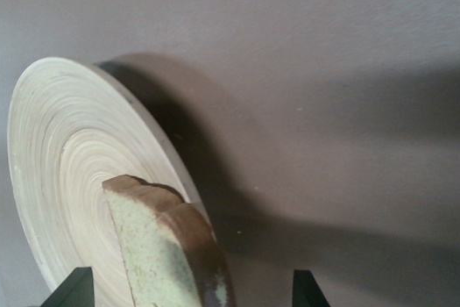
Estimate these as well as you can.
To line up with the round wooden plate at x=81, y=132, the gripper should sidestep left.
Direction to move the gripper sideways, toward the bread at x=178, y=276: left.
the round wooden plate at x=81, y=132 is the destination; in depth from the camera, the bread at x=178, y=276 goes farther
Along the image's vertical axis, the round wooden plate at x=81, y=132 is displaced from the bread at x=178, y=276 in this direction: up.
